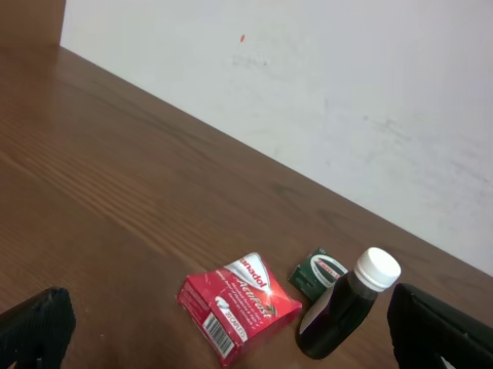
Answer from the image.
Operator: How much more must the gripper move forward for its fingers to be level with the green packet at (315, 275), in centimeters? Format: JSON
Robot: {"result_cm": 20.7}
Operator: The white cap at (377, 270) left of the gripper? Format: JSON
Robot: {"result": false}
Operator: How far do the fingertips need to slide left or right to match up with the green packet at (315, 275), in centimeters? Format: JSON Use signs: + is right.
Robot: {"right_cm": 9.9}
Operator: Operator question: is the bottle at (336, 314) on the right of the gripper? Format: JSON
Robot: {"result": true}
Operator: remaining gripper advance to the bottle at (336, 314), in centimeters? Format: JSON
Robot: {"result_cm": 13.0}
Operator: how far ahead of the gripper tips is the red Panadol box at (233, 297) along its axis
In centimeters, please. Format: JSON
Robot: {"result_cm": 13.4}
